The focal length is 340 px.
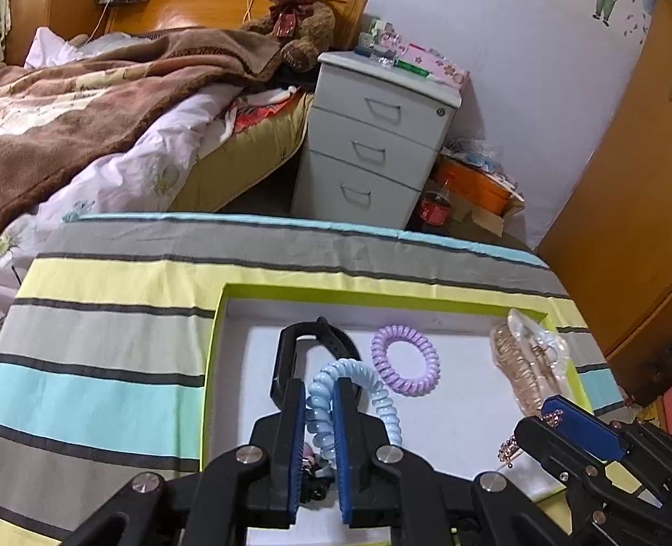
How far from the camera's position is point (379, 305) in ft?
0.757

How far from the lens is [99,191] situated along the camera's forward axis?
36.7cm

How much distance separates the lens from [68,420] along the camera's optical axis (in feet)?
0.443

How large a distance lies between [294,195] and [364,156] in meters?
0.285

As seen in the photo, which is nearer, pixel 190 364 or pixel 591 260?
pixel 190 364

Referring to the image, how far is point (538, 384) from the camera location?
0.204 meters

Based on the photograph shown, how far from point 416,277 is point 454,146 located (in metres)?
1.083

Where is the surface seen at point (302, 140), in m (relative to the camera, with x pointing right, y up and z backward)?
(-0.096, 0.402, -0.960)

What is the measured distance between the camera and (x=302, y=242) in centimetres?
29.4

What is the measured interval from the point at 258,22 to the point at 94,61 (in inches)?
23.30

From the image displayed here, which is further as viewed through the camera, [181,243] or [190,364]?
[181,243]

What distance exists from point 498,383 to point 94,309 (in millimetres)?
309

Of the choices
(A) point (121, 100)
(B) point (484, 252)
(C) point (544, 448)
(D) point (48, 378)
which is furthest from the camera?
(A) point (121, 100)

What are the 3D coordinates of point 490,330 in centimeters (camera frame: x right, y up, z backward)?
(13.4, -4.8, -26.9)

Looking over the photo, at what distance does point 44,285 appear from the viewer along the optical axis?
19.1 cm

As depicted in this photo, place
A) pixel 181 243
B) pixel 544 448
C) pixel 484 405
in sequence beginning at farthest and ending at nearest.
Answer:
1. pixel 181 243
2. pixel 484 405
3. pixel 544 448

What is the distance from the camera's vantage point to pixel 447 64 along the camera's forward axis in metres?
0.959

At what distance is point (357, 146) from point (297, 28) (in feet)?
1.504

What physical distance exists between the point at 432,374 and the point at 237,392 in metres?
0.130

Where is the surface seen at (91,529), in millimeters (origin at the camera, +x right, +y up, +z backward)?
(-47, -49, -38)

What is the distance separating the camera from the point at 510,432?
20.5 cm

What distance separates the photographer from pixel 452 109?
0.789m

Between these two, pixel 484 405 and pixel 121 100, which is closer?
pixel 484 405
